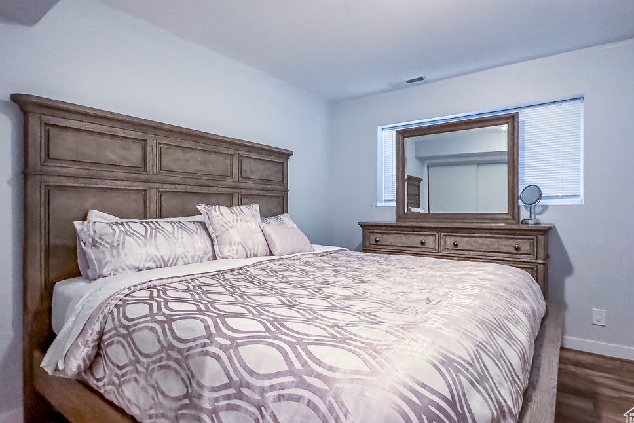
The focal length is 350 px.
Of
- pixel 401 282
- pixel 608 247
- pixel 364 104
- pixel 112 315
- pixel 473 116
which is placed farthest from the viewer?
pixel 364 104

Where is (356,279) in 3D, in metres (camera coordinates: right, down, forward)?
(0.19, 0.33, 1.70)

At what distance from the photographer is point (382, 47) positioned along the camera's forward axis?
8.95 feet

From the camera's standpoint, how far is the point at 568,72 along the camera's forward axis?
2.79m

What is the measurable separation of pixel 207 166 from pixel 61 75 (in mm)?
1019

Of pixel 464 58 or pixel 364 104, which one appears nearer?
pixel 464 58

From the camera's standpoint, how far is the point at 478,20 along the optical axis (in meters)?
2.33

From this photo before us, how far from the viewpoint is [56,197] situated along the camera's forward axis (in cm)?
190

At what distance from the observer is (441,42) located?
2.65m

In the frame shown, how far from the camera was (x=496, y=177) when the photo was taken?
307 cm

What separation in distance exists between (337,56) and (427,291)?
7.19 ft

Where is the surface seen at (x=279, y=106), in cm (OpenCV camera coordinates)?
(-37, -103, 344)

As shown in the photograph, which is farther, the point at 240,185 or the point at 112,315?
the point at 240,185

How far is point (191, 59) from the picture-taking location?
2669 mm

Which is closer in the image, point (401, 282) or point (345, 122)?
point (401, 282)

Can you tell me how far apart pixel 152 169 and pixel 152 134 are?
23cm

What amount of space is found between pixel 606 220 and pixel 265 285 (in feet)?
8.80

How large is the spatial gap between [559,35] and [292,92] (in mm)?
2265

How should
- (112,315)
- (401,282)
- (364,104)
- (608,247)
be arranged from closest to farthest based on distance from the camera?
(112,315) < (401,282) < (608,247) < (364,104)

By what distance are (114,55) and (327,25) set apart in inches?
54.8

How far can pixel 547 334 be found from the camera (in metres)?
1.77

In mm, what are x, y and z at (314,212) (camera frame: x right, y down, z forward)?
(-26, 11, 3875)

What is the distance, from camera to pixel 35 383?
5.96ft
